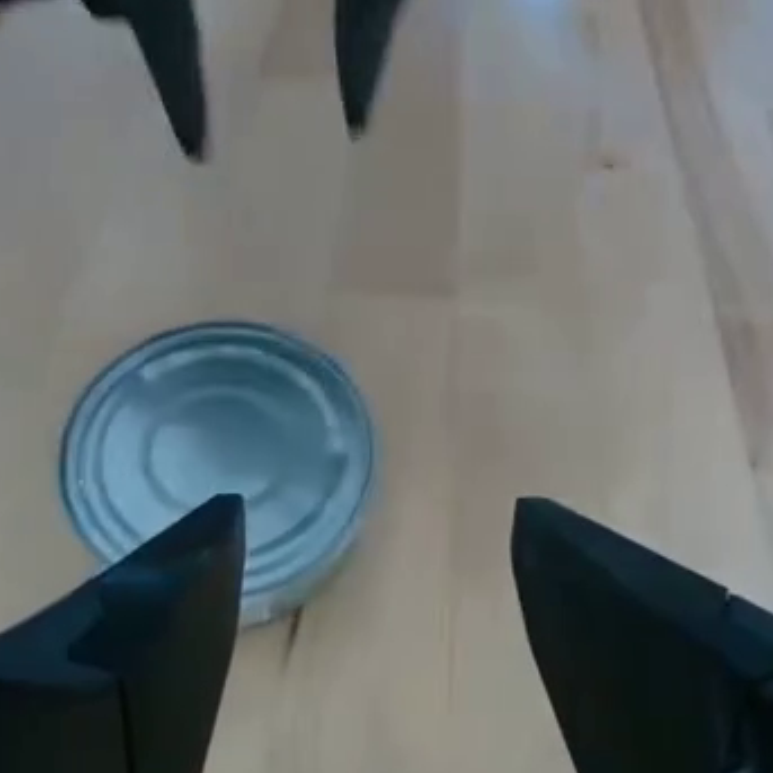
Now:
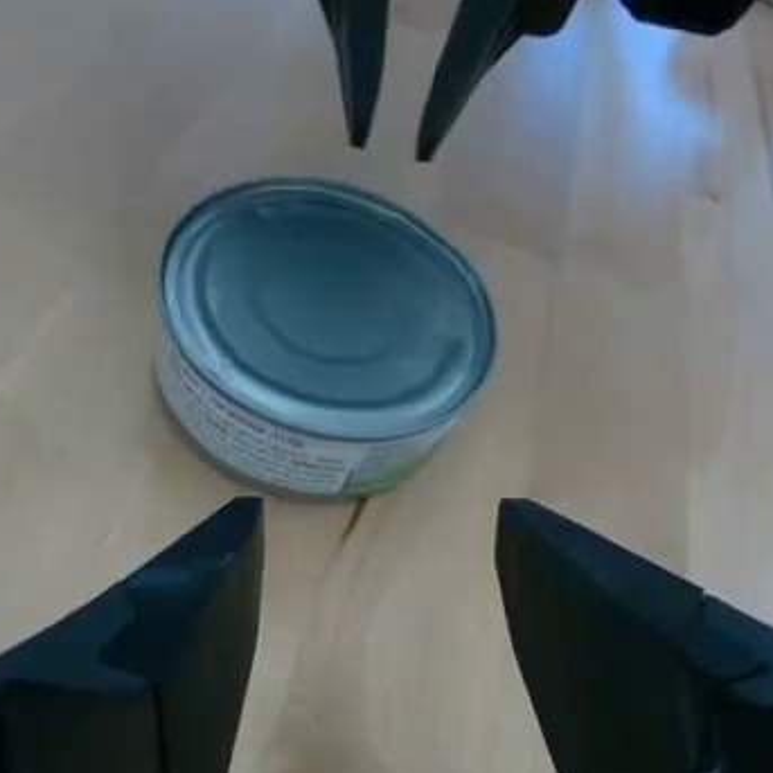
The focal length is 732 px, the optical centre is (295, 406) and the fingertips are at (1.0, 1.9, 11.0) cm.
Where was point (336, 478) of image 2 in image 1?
[262, 611]
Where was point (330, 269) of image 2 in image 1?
[214, 414]
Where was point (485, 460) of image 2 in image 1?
[408, 534]
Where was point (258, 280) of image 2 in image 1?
[148, 446]
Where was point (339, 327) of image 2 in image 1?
[229, 475]
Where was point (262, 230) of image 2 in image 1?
[147, 392]
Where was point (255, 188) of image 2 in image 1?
[139, 350]
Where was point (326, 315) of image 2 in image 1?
[215, 465]
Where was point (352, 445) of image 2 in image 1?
[262, 593]
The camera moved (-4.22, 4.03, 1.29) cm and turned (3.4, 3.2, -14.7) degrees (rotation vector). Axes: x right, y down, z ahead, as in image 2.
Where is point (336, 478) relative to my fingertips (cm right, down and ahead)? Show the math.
In image 1: (262, 611)
Lens distortion: small
Corrected for the turn = (262, 611) rotated by (-3.4, -3.2, 14.7) degrees = (162, 639)
Parallax in x = 162 - 336 = -174 px
Pixels from centre = 162 - 295 = -133 px
Depth = (focal length * move right - pixels from centre * move ahead) / parallax = (732 * (-4.22) - (-133) * 1.29) / (-174) = (-3089.04 - (-171.57)) / (-174) = -2917.47 / (-174) = 16.8 cm
Right of the camera = (x - centre x) * depth / focal length = (336 - 295) * 16.8 / 732 = 0.9 cm
Down from the camera = (y - centre y) * depth / focal length = (478 - 406) * 16.8 / 732 = 1.7 cm
From the fingertips = (right, down, depth) - fingertips = (0.9, 1.7, 16.8) - (1.0, 1.9, 11.0) = (-0.1, -0.2, 5.8) cm
Between the fingers? no
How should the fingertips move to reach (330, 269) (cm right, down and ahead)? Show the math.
In image 1: (214, 414)
Lens distortion: small
Corrected for the turn = (214, 414) rotated by (-3.4, -3.2, 14.7) degrees = (168, 431)
Parallax in x = 168 - 330 = -162 px
Pixels from centre = 168 - 295 = -127 px
Depth = (focal length * move right - pixels from centre * move ahead) / parallax = (732 * (-4.22) - (-127) * 1.29) / (-162) = (-3089.04 - (-163.83)) / (-162) = -2925.21 / (-162) = 18.1 cm
Right of the camera = (x - centre x) * depth / focal length = (330 - 295) * 18.1 / 732 = 0.9 cm
Down from the camera = (y - centre y) * depth / focal length = (269 - 406) * 18.1 / 732 = -3.4 cm
From the fingertips = (right, down, depth) - fingertips = (0.9, -3.4, 18.1) - (1.0, 1.9, 11.0) = (-0.1, -5.3, 7.1) cm
Between the fingers? no
